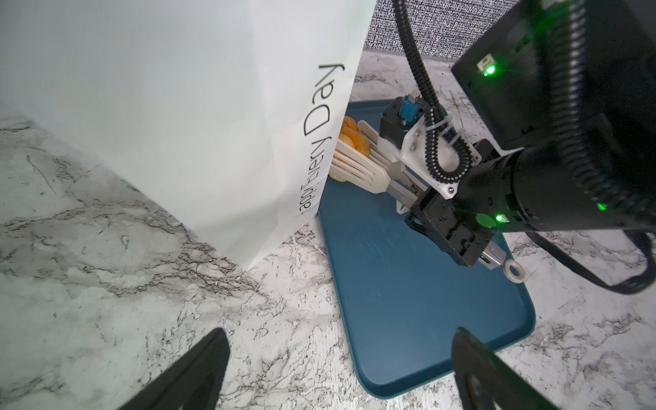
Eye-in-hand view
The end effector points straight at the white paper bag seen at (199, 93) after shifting 4.1cm to the left and 8.6cm up.
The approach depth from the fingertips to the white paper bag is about 1.6cm.
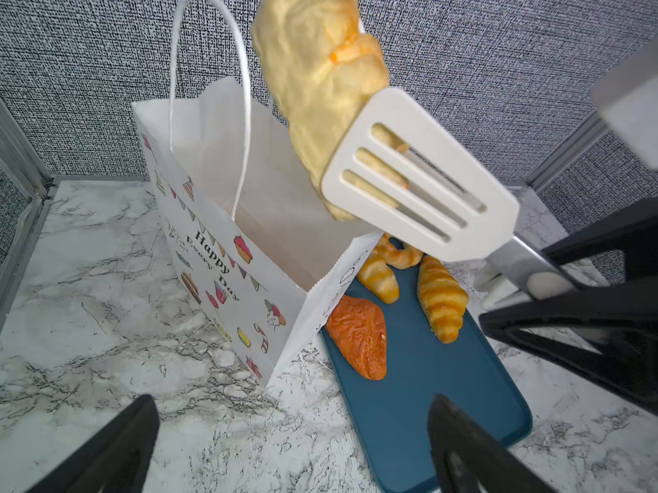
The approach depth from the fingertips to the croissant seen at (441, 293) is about 31.2cm.
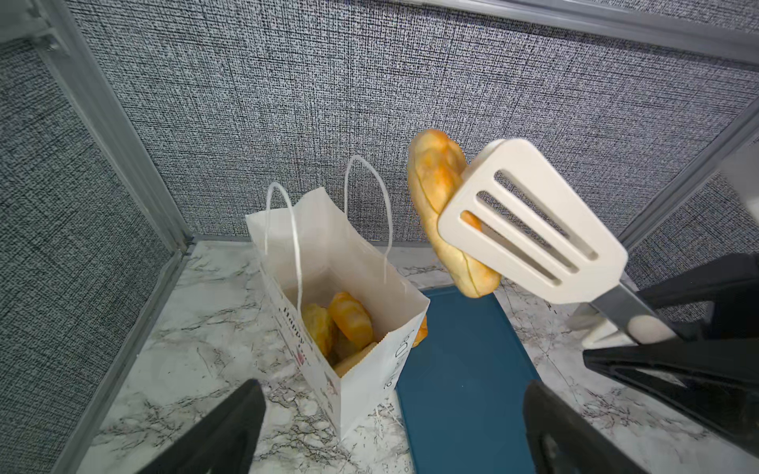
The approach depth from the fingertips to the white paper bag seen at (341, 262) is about 30.8cm.
